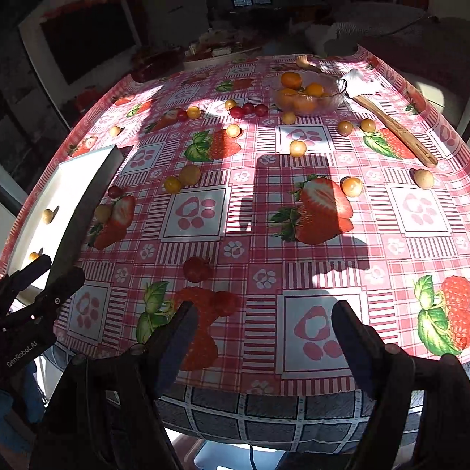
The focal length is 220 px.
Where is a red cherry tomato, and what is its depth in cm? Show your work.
Position in the image: (196, 268)
Endpoints: (197, 257), (197, 282)
Size in the image = 282 - 257 = 25 px
Actual size ≈ 2.1 cm
Depth = focal length · actual size / size in the image = 220 · 2.1 / 25 = 18.5 cm
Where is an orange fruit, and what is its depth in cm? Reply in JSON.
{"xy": [290, 78], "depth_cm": 28.8}
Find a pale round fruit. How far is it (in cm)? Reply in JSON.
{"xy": [297, 145], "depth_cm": 24.2}
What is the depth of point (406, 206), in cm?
20.7
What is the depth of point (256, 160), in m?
0.257
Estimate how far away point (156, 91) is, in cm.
47.0
